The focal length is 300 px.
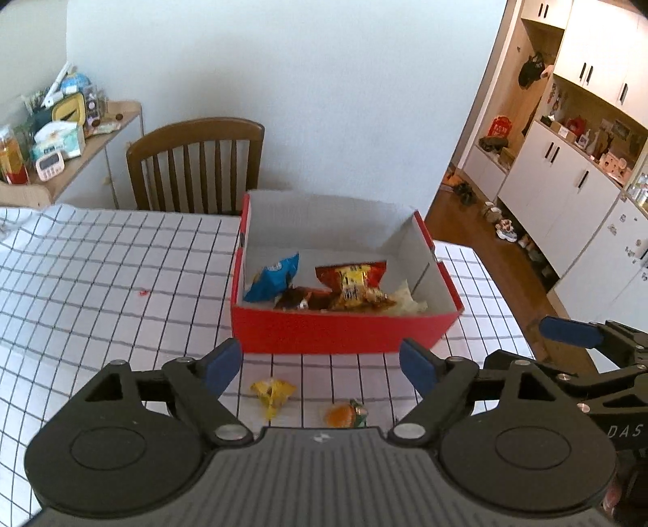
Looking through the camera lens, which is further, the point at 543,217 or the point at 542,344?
the point at 543,217

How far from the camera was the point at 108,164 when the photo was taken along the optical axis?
2.371 ft

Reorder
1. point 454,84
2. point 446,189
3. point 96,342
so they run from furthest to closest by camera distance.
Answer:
point 446,189, point 454,84, point 96,342

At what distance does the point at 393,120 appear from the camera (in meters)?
1.058

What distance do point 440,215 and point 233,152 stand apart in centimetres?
180.9

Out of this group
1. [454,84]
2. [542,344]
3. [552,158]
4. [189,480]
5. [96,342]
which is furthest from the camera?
[552,158]

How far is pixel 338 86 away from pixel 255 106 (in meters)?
0.307

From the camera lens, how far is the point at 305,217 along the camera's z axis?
48.3 cm

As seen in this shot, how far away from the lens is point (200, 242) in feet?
1.631

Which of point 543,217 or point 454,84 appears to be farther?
point 543,217

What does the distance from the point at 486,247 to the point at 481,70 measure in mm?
1490

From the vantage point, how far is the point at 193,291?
0.427 meters

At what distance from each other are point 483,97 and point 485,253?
61.59 inches

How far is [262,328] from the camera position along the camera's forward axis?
32.6 cm

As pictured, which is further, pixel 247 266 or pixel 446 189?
pixel 446 189

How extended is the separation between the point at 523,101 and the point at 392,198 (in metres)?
2.219

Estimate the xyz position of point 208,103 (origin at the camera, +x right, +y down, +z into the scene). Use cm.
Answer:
(-40.4, -60.4, 93.0)

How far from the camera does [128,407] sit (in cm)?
6.0

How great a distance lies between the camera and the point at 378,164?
47.58 inches

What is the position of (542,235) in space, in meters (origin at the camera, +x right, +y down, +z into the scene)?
(1.688, -0.260, 1.841)

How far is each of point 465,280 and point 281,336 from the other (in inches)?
15.75

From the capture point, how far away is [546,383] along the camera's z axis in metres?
0.068

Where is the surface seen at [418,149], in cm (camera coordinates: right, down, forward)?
(41.3, -50.5, 116.1)
